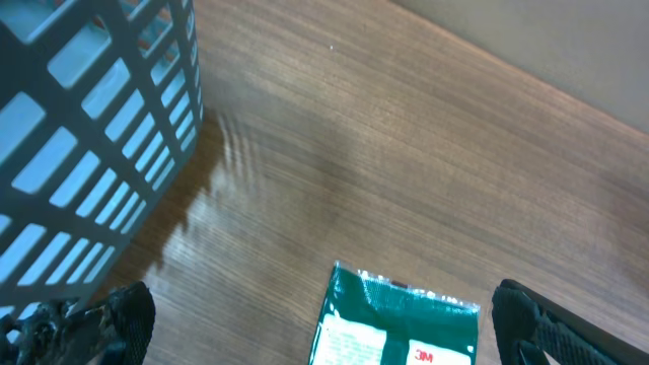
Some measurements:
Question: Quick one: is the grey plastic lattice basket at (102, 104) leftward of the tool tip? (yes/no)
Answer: Yes.

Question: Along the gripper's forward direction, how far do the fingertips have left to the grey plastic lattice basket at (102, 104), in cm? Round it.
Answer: Still 7 centimeters.

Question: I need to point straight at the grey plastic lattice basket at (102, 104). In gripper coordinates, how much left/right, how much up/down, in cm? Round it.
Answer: You'd move 10 centimeters to the left and 4 centimeters up.

